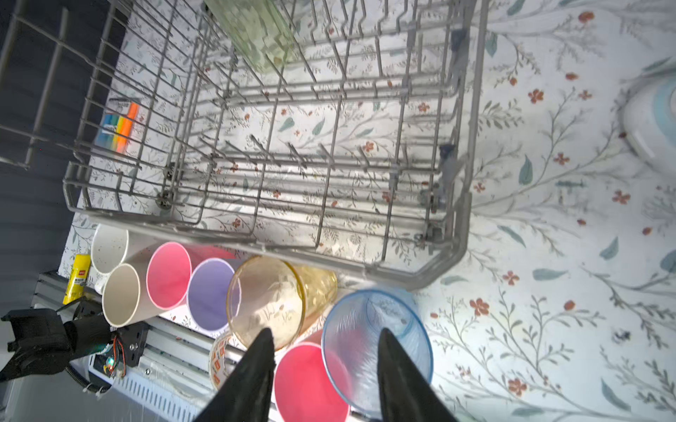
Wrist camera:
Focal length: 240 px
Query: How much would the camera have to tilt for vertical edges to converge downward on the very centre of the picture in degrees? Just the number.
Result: 19
